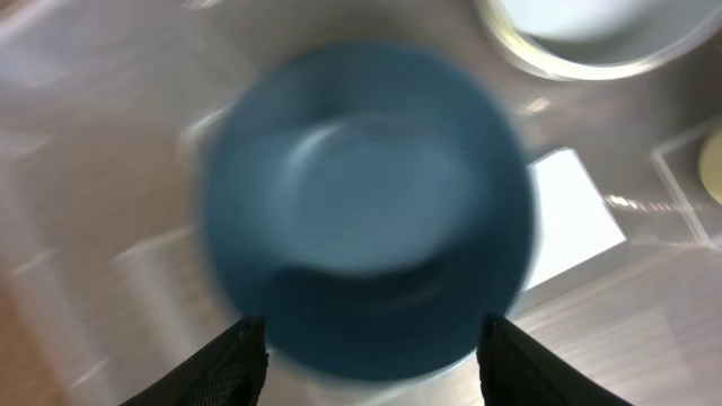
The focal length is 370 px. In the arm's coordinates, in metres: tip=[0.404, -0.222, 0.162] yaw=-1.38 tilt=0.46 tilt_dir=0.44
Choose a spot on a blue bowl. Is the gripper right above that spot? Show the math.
Blue bowl: pixel (367, 221)
Going straight down, the gripper lands at: (388, 256)
Offset right in the picture ≈ -0.013 m
Offset up in the picture ≈ 0.022 m
Picture right, in the arm's axes = (cos(yaw), sin(yaw)) = (cos(-1.38), sin(-1.38)) = (0.190, -0.982)
Picture up, in the arm's axes = (-sin(yaw), cos(yaw)) = (0.982, 0.190)
Move = offset right * picture right + offset up * picture up = -0.013 * (0.190, -0.982) + 0.022 * (0.982, 0.190) = (0.019, 0.017) m
Goal = tip + move = (0.404, -0.222) + (0.019, 0.017) = (0.423, -0.205) m
Length of the move = sqrt(0.019^2 + 0.017^2) = 0.025 m
Lined up (within 0.02 m)? 0.025 >= 0.02, so no
